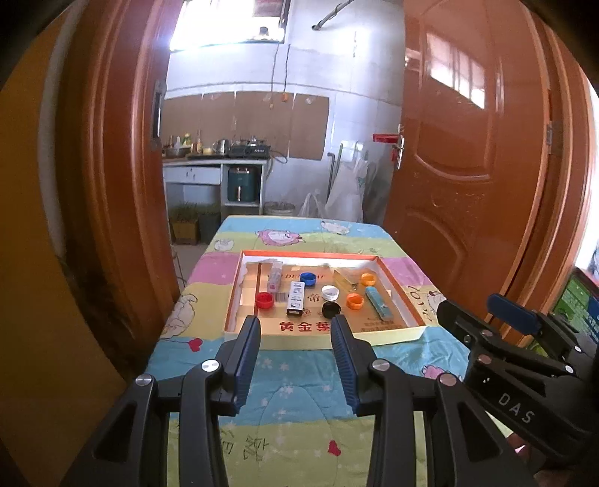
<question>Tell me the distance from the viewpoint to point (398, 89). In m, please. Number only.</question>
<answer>1.71</answer>
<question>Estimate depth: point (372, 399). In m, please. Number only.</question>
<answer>0.07</answer>
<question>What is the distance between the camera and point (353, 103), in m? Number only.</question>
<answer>1.80</answer>
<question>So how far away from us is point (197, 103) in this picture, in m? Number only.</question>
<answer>1.69</answer>
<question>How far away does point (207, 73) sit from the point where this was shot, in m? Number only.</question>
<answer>1.55</answer>
